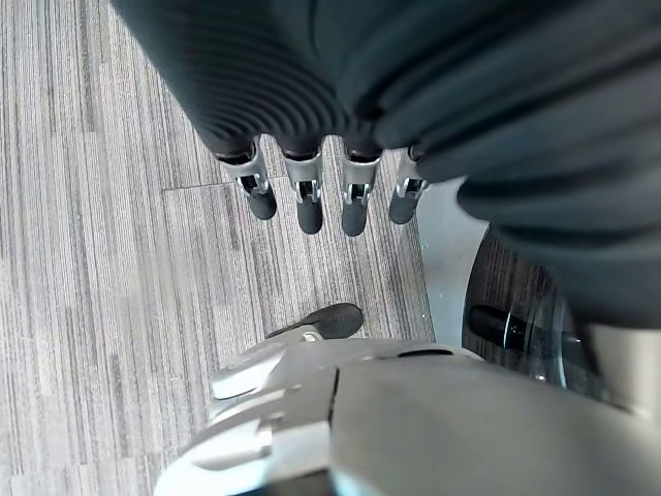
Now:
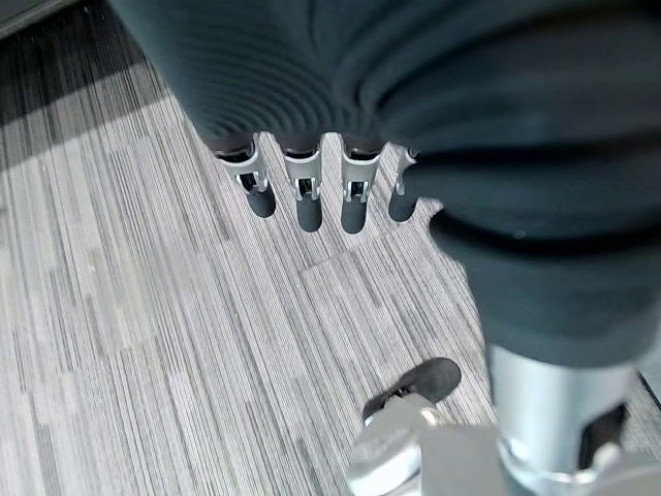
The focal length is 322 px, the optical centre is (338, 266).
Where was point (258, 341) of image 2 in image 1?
[97, 250]
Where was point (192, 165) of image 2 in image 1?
[75, 35]
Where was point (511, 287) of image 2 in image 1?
on the gripper
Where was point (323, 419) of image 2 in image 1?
[144, 342]
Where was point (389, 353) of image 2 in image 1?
[232, 297]
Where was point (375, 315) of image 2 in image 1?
[230, 257]
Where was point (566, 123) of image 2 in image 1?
on the gripper
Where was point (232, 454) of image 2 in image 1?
[40, 354]
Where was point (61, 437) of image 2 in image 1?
out of view
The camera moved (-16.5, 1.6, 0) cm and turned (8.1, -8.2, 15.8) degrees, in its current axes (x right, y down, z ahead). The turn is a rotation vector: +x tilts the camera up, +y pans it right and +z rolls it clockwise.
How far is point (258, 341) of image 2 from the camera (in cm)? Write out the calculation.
Same point in image 1: (97, 250)
Lens distortion: small
Corrected for the turn = (97, 250) rotated by (-8.1, 8.2, -15.8) degrees = (169, 350)
Shift in x = 169 - 258 = -89 px
Pixels from centre = 169 - 338 = -169 px
Depth = (focal length * move right - pixels from centre * move ahead) / shift = (322 * (-16.5) - (-169) * 0) / (-89) = (-5313 - 0) / (-89) = -5313 / (-89) = 59.7 cm
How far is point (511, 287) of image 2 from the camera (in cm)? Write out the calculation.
Same point in image 1: it moves with the camera, so can't triangulate
Estimated depth ≈ 6.5 cm
